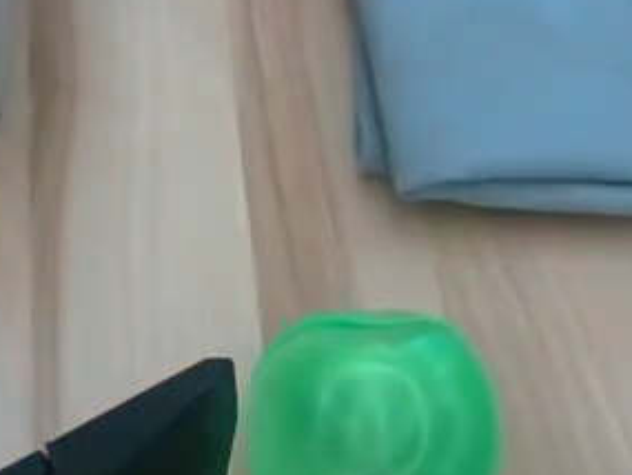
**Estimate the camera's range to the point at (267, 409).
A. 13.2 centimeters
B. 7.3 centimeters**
A.

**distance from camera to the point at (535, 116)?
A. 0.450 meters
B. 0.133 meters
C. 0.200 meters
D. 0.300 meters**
C.

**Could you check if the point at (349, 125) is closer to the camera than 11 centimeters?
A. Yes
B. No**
B.

